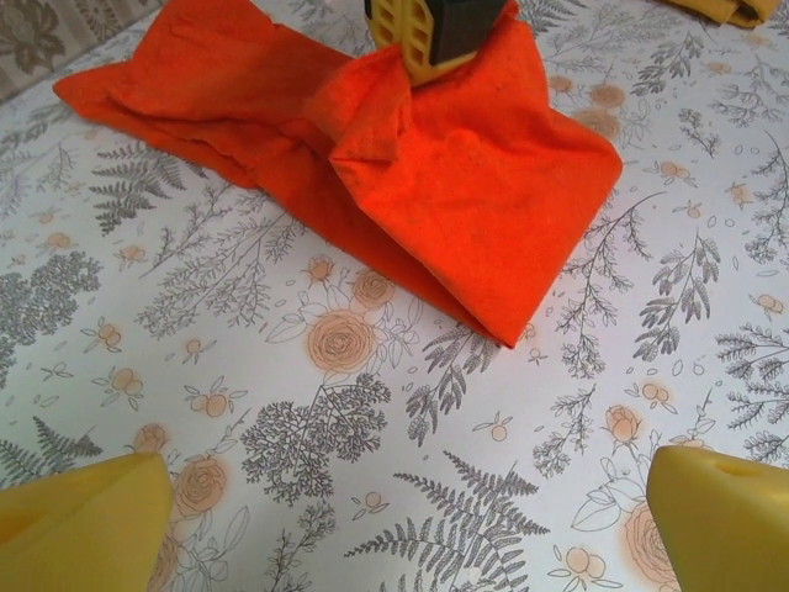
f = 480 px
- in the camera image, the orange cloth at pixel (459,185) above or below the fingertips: above
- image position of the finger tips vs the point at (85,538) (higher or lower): higher
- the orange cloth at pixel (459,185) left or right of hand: right
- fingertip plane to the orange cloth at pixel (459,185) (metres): 0.214
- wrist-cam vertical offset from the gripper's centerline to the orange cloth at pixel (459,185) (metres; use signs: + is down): -0.007
